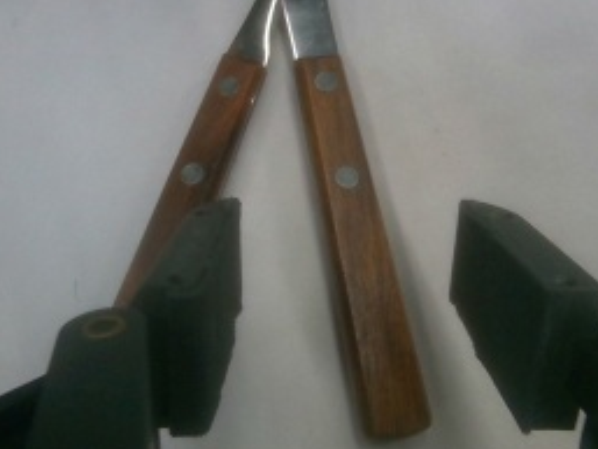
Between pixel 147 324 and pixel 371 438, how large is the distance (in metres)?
0.076

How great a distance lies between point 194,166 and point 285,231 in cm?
2.9

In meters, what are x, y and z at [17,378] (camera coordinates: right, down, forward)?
(-0.073, 0.040, 0.133)

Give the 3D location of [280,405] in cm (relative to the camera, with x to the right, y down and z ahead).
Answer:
(-0.5, 4.4, 12.6)

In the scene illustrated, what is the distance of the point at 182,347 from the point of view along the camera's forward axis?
70 mm

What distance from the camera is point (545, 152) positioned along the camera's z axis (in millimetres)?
135

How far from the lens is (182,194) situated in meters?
0.130

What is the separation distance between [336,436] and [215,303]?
2.51 inches

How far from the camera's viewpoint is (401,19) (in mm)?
148

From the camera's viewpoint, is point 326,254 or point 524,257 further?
point 326,254

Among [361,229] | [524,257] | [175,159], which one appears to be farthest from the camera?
[175,159]

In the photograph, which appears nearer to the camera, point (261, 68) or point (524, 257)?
point (524, 257)

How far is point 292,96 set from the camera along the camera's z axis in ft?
0.476

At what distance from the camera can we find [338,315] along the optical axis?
0.130m

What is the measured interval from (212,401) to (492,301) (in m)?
0.047

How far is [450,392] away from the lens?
123mm

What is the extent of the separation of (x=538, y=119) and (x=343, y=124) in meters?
0.055

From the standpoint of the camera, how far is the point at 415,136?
0.139 meters

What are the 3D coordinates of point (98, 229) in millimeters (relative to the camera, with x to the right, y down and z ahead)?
(-56, 1, 141)

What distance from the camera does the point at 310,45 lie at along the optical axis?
14.1 centimetres

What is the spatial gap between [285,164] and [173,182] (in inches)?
1.21

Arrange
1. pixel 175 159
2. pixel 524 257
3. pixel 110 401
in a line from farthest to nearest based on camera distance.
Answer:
pixel 175 159, pixel 524 257, pixel 110 401

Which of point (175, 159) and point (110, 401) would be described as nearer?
point (110, 401)
